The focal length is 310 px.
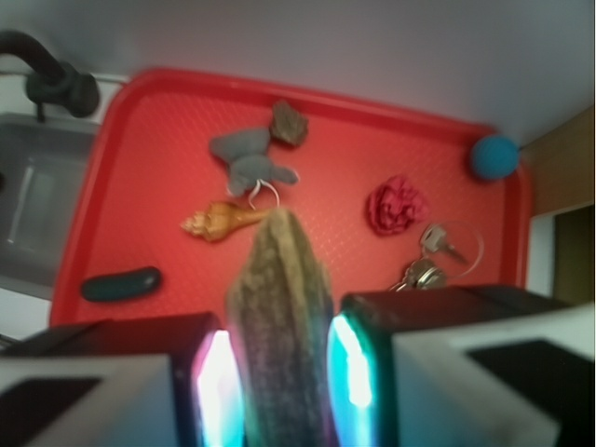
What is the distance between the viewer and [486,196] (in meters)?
0.289

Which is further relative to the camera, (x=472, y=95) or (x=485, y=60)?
(x=472, y=95)

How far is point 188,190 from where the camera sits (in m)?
0.284

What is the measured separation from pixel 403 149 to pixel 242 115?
0.525 ft

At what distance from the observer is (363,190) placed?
287 mm

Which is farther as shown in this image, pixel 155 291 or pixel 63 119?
pixel 63 119

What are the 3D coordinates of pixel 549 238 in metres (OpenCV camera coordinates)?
(0.268, 0.011, 0.288)

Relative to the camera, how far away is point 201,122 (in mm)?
295

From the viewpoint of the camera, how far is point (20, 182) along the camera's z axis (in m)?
0.293

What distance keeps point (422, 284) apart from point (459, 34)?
19.6 centimetres

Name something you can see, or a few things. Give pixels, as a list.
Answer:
- red tray (335, 270)
- wood chip (280, 318)

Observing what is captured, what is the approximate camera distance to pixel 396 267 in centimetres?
27.5

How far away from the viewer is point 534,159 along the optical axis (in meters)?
0.284

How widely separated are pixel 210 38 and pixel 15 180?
0.805 ft

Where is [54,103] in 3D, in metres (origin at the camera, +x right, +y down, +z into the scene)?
(-0.222, -0.121, 0.280)

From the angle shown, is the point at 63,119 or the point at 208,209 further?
the point at 63,119

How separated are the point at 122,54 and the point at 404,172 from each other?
29.2 centimetres

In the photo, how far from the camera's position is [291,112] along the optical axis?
277 mm
